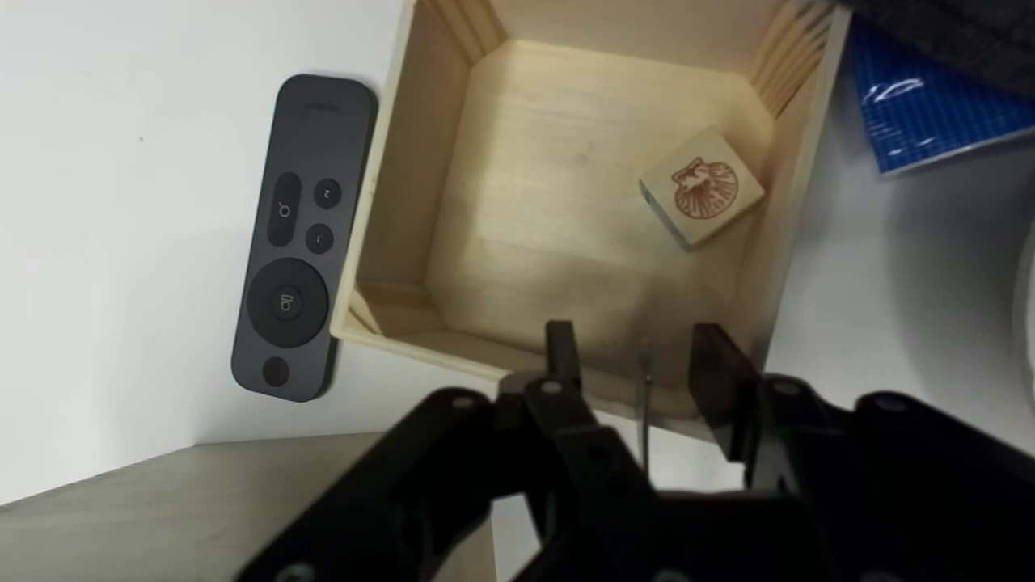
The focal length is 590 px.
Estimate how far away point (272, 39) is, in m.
0.27
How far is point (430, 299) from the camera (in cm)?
24.5
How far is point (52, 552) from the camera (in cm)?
14.0
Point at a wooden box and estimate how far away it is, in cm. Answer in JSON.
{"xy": [547, 91], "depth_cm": 23.8}
